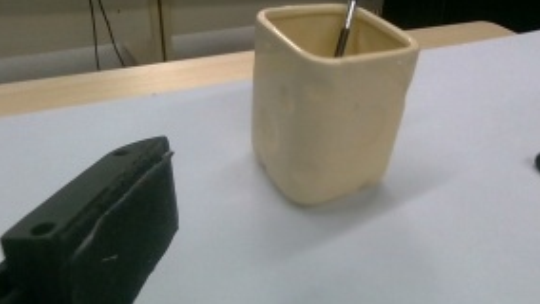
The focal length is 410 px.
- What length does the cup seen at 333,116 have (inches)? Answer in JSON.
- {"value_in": 5.3}
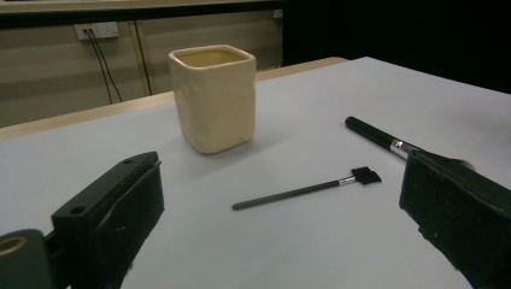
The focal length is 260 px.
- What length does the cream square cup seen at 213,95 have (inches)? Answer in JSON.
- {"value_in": 5.2}
